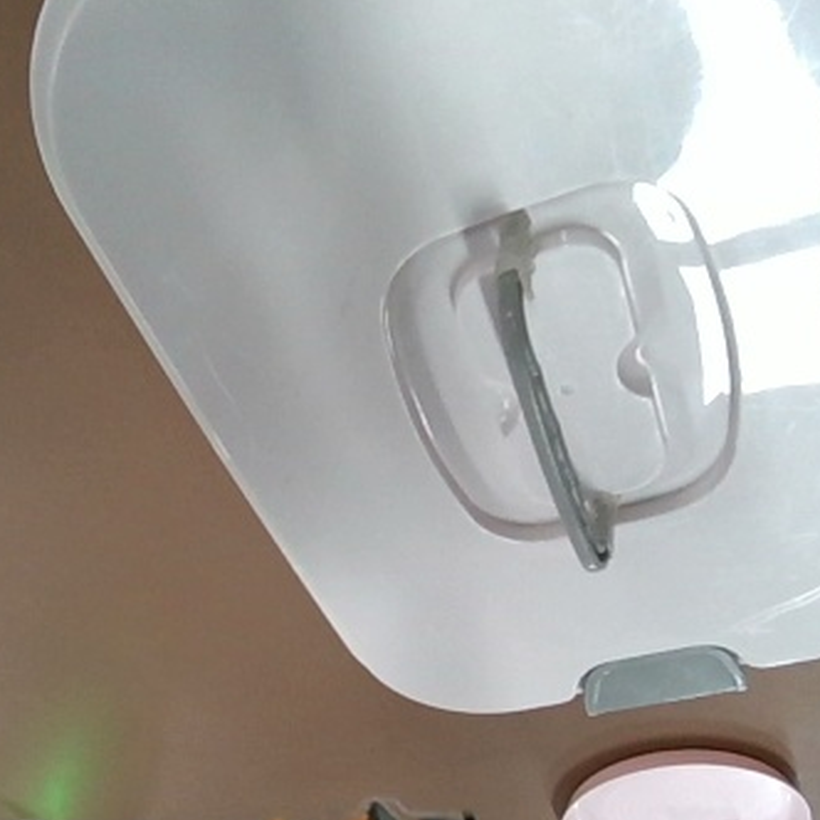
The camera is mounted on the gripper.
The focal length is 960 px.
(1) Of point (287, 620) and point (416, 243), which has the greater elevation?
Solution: It's point (416, 243).
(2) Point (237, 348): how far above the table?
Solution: It's 15.3 cm up.
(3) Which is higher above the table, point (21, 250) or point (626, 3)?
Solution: Point (626, 3) is higher.
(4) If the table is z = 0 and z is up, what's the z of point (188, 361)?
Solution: Its height is 15.2 cm.
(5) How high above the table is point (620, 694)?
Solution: Its height is 15.3 cm.
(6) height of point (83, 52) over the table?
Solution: It's 15.4 cm up.
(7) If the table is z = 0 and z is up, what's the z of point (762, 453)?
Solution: It's 15.1 cm up.
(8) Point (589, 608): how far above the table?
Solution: Its height is 15.2 cm.
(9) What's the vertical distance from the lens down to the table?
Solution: The camera is at 40.3 cm.
